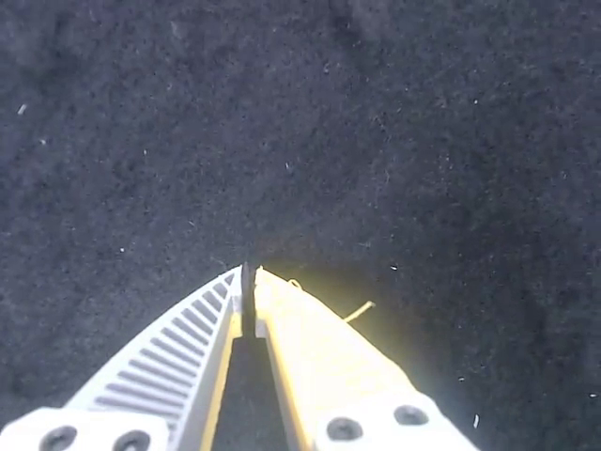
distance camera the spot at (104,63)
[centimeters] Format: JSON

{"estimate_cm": 12.5}

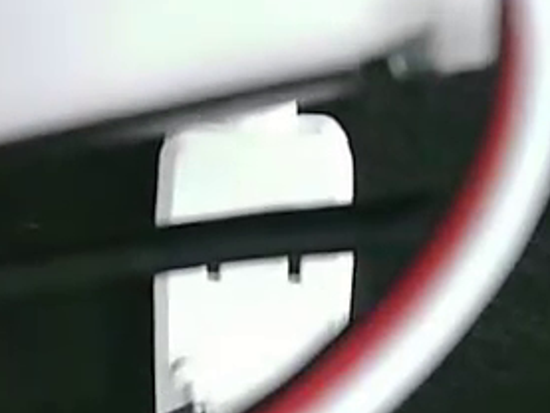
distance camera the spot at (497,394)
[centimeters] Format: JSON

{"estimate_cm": 15.6}

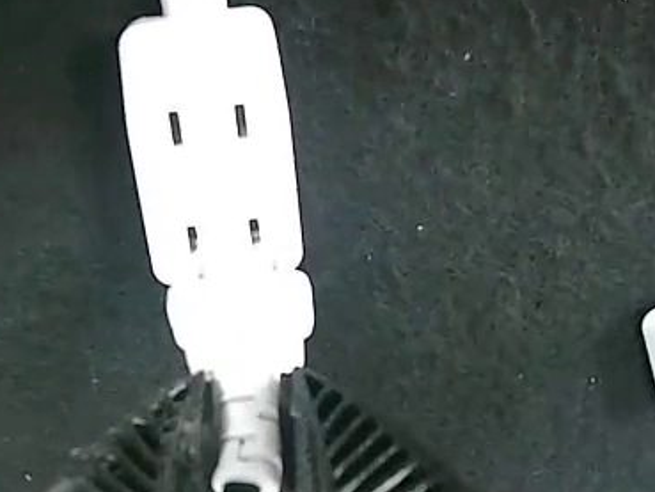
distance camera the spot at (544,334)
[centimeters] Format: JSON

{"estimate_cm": 19.3}

